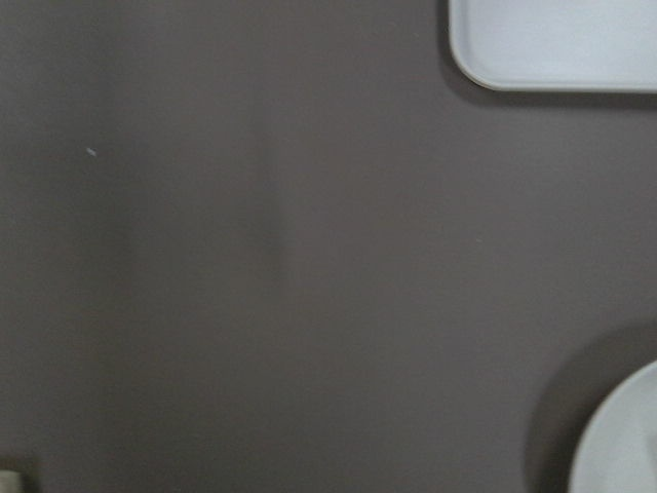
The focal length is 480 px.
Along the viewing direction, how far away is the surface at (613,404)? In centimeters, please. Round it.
28 cm
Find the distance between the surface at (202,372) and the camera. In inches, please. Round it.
12 in
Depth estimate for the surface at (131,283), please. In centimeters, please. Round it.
31 cm
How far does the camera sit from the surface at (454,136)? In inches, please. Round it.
12 in
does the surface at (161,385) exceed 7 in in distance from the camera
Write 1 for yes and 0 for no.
1
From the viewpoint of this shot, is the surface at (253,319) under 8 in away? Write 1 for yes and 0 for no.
0
